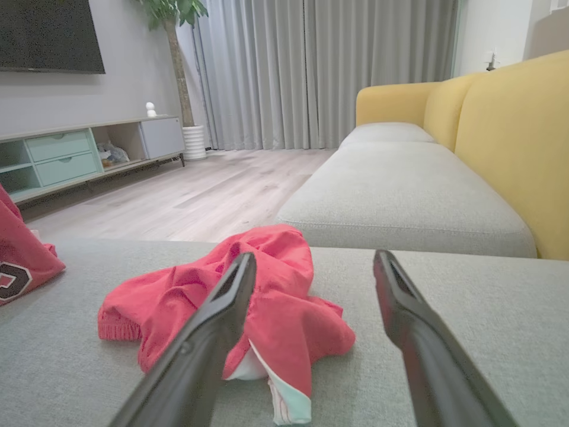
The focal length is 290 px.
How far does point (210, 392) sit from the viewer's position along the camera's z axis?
0.068m

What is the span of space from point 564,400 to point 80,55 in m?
3.124

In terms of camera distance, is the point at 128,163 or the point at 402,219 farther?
the point at 128,163

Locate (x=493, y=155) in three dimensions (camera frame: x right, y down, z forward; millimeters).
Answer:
(642, -180, 853)

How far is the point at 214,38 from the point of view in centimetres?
369.1

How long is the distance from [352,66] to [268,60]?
38.82 inches

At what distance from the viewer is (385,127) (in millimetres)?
2192

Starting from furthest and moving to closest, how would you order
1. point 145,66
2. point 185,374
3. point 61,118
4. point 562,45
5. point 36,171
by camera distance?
1. point 145,66
2. point 61,118
3. point 36,171
4. point 562,45
5. point 185,374

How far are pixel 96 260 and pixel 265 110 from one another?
11.749 ft

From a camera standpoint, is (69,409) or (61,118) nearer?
(69,409)

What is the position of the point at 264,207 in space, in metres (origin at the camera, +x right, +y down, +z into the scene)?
(-0.117, -0.031, 1.752)

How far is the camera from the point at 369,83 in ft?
10.886

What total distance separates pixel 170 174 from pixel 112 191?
57.3 centimetres

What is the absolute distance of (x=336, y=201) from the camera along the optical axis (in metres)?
0.674

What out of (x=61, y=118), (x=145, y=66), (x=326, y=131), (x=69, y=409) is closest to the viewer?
(x=69, y=409)

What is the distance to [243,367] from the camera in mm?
196

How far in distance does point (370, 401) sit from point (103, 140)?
3.018 meters

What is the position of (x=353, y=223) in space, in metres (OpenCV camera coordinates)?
(0.146, 0.022, 0.607)

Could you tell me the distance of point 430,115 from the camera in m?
2.124

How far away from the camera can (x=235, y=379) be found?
215 millimetres

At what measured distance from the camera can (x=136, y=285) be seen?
11.41 inches

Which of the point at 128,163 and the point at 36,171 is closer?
the point at 36,171

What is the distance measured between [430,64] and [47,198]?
12.131 feet
